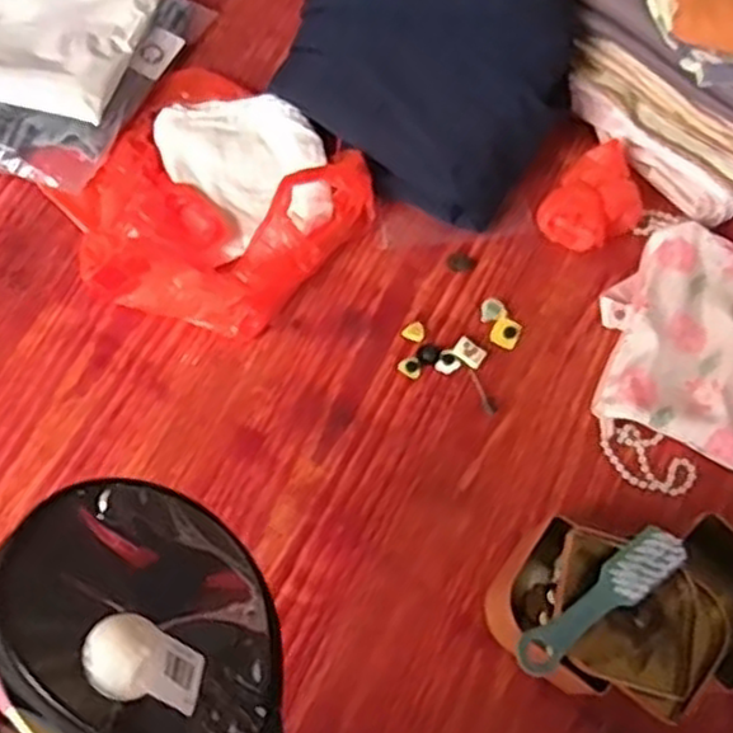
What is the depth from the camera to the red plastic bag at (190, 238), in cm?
79.4
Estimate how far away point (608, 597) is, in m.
0.60
